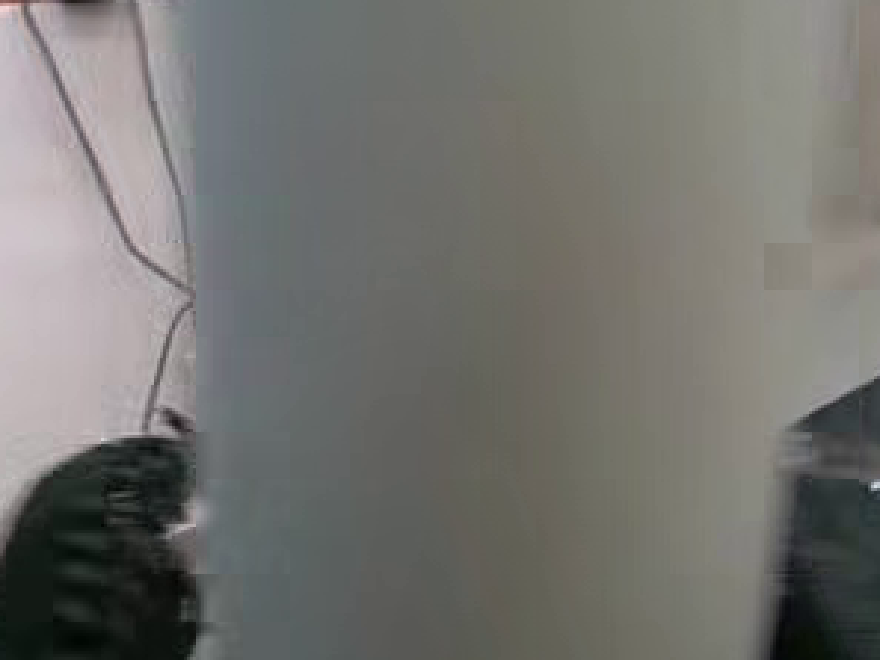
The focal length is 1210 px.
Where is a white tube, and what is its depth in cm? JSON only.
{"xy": [511, 31], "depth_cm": 5.5}
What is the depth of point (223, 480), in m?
0.066
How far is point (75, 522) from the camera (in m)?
0.077
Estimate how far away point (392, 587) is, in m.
0.060
